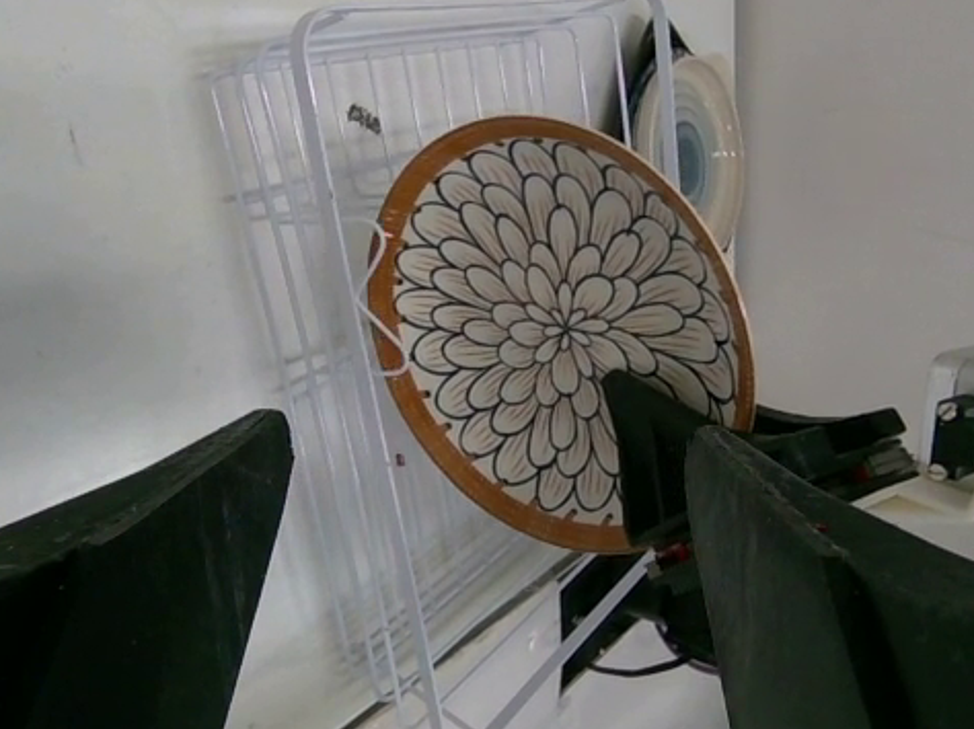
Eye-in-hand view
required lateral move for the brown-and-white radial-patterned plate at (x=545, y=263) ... right
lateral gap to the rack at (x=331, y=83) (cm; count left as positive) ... 10.4
